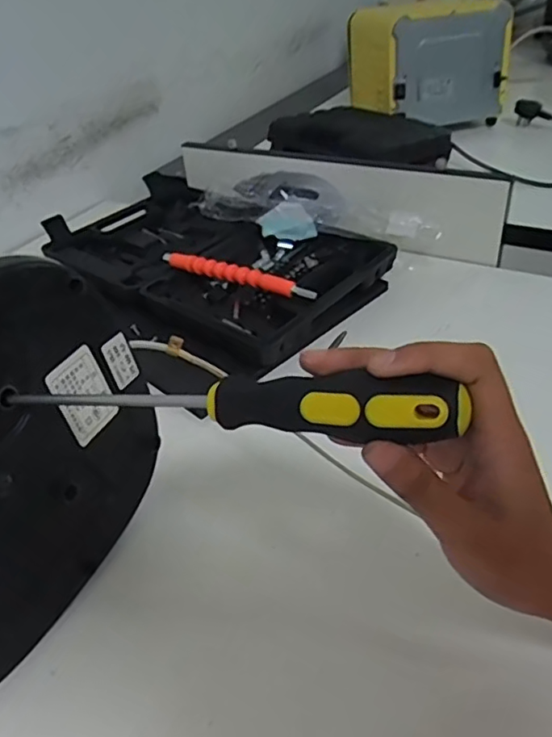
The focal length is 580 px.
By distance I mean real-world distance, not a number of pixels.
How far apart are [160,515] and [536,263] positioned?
51.7 centimetres

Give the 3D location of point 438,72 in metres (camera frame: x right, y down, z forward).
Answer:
(0.237, -0.431, 0.833)

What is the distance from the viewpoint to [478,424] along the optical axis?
0.223m

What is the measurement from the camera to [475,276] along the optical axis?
602 mm

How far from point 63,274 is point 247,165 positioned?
0.433m

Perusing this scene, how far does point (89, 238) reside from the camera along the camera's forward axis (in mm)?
660

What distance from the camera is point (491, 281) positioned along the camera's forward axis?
597mm

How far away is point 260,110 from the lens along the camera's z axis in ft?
3.676

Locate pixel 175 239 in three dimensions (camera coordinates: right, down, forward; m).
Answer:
(-0.116, -0.150, 0.671)

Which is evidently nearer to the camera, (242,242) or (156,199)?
(242,242)

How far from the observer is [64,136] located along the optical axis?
0.757 m

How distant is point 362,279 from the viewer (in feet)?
1.760

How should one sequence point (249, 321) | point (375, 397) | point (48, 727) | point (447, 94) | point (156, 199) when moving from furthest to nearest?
point (447, 94) → point (156, 199) → point (249, 321) → point (48, 727) → point (375, 397)

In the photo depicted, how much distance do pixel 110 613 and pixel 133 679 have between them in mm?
40

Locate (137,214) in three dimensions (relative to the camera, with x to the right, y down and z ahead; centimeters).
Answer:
(-17.5, -19.5, 73.3)

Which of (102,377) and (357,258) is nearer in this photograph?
(102,377)

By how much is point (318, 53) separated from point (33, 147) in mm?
938

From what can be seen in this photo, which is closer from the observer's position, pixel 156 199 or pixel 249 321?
pixel 249 321

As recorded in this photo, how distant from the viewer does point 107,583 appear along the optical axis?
349 millimetres

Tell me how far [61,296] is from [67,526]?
0.419ft

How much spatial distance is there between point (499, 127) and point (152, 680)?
91.9 cm

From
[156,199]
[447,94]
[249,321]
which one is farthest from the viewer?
[447,94]

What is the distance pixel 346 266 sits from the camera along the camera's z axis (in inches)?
22.00
